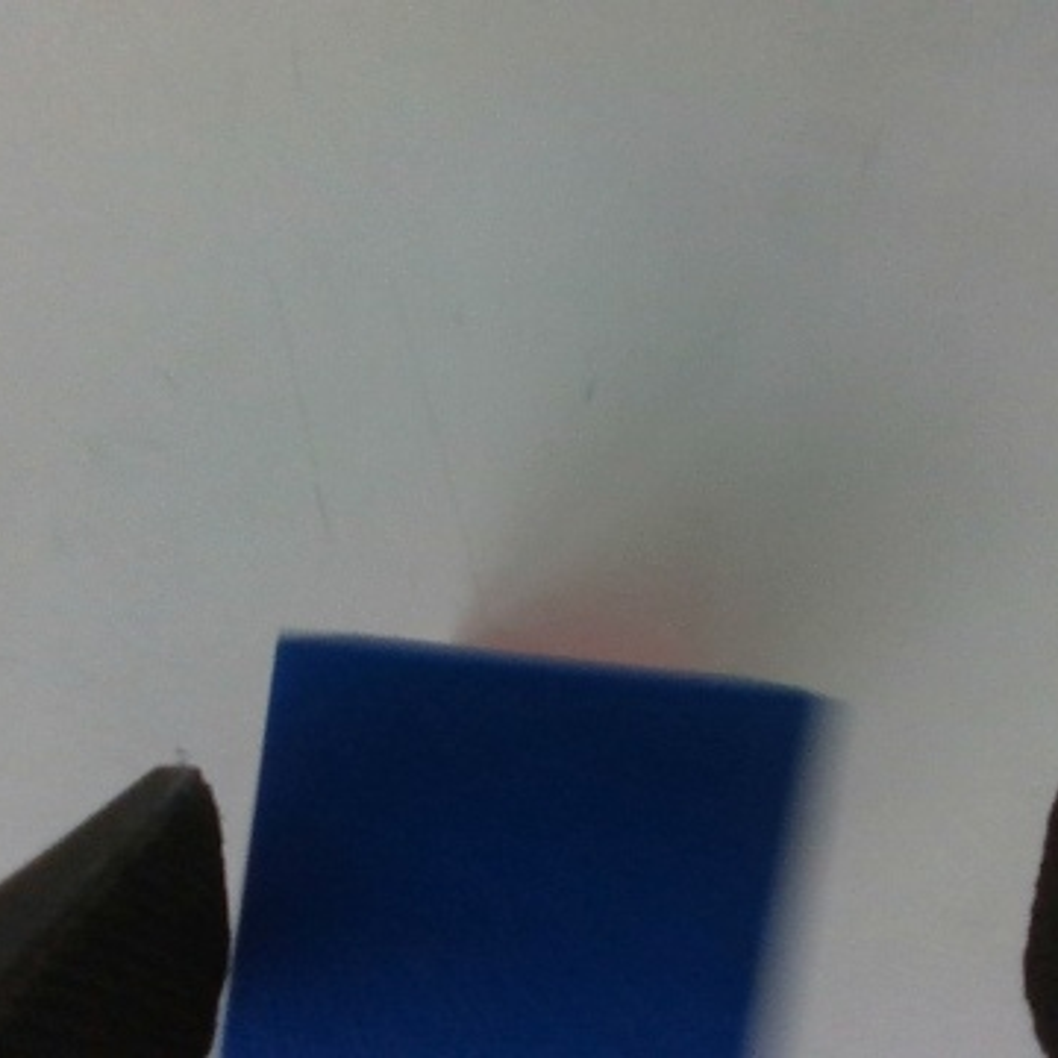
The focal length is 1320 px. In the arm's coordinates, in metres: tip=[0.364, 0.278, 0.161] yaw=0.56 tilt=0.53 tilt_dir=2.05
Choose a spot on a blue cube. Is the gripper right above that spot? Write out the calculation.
Blue cube: pixel (524, 862)
Going straight down, the gripper lands at: (596, 879)
Error right in the image ≈ -0.008 m
Error up in the image ≈ 0.003 m
Image right, in the arm's axes = (cos(yaw), sin(yaw)) = (cos(0.56), sin(0.56)) = (0.847, 0.531)
Image up, in the arm's axes = (-sin(yaw), cos(yaw)) = (-0.531, 0.847)
Move = error right × image right + error up × image up = -0.008 × (0.847, 0.531) + 0.003 × (-0.531, 0.847) = (-0.008, -0.002) m
New position = tip + move = (0.364, 0.278) + (-0.008, -0.002) = (0.356, 0.276) m
Length of the move = √((-0.008)² + (-0.002)²) = 0.008 m
Lined up (within 0.02 m)? 0.008 < 0.02, so yes
